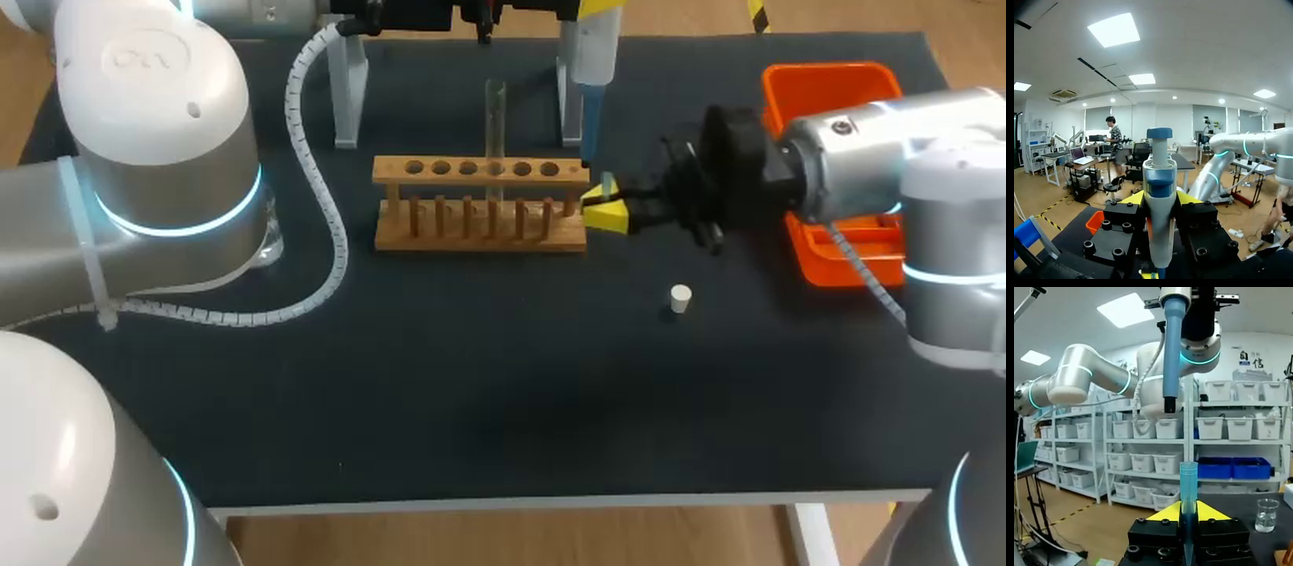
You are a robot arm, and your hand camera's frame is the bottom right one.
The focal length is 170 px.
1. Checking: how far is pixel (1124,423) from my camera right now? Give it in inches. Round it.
approximately 91 in
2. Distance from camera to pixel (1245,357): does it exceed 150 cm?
yes
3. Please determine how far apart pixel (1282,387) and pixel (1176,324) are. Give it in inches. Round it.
approximately 77 in
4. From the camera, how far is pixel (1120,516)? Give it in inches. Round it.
approximately 77 in
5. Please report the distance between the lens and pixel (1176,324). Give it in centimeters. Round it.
approximately 11 cm
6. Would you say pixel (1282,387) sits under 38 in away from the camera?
no
